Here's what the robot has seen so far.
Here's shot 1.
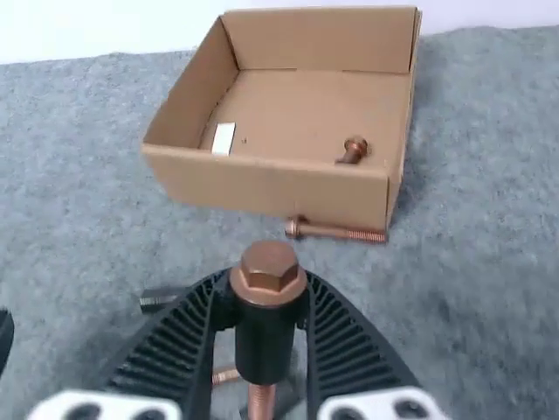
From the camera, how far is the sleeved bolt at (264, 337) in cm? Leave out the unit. 11.3
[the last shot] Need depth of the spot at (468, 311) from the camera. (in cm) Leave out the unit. 25.8
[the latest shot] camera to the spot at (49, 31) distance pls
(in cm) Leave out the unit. 49.4
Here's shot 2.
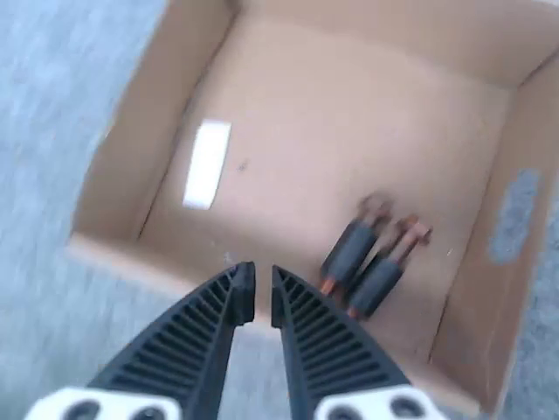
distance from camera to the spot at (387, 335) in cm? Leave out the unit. 22.2
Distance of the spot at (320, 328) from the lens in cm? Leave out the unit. 10.1
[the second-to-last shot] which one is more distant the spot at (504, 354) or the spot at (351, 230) spot at (351, 230)
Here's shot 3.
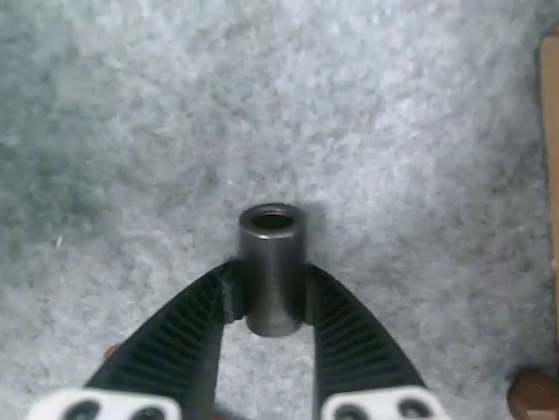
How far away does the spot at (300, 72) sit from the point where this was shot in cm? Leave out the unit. 9.3
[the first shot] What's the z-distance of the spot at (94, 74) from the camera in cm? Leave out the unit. 48.4
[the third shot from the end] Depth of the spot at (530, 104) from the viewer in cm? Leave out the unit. 34.5
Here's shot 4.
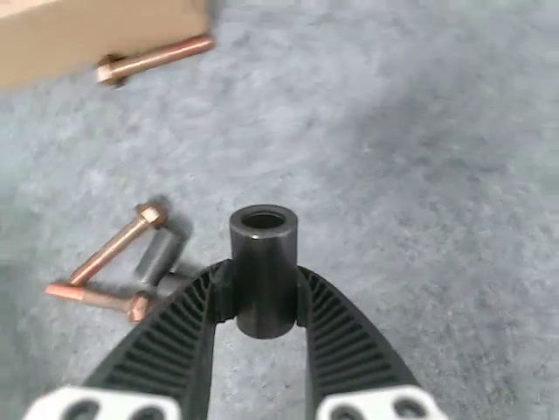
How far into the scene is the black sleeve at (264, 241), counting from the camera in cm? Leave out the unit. 10.7
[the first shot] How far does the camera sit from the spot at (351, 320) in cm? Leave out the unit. 10.1
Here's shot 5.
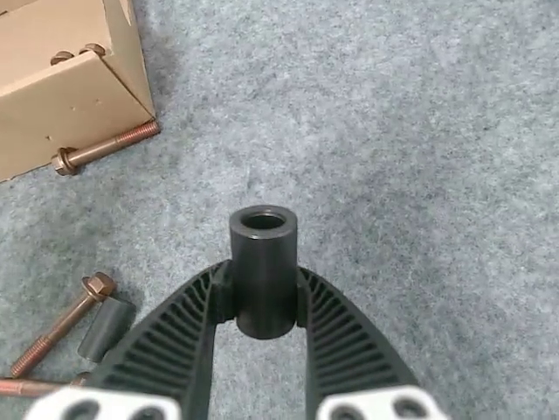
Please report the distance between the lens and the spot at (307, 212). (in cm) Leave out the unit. 24.0
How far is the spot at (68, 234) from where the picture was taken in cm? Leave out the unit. 26.4
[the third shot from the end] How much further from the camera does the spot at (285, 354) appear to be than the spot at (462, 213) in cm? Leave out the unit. 2.2
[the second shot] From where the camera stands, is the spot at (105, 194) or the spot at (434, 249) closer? spot at (105, 194)
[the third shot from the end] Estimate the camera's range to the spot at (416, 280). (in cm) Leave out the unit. 11.9
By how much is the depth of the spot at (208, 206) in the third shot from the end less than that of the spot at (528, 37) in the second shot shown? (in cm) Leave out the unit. 9.1
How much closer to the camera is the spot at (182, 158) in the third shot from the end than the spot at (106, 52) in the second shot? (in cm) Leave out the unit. 15.9
